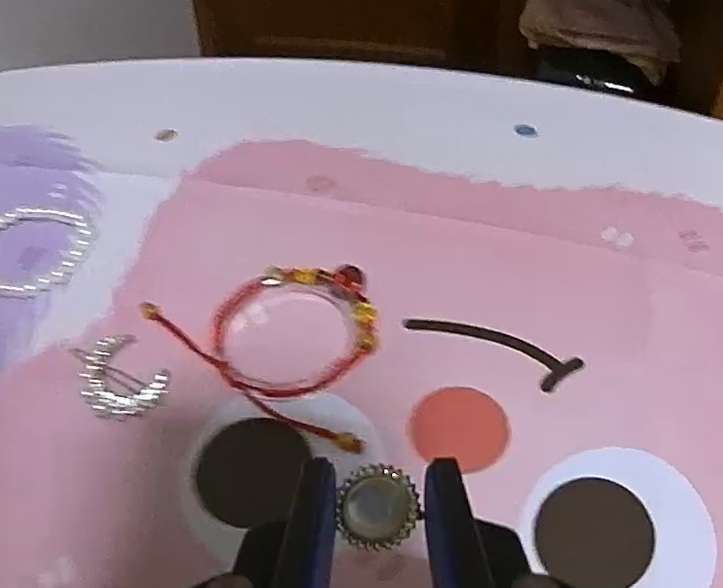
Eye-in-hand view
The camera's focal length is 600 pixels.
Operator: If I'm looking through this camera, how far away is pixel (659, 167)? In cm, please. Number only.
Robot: 30.3
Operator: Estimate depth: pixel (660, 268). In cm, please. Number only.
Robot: 24.8
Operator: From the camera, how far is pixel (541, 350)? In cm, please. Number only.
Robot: 21.8
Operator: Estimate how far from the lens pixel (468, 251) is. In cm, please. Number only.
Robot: 25.8
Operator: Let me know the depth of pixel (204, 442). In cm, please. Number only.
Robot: 19.7
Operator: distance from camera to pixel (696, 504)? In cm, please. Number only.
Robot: 16.9
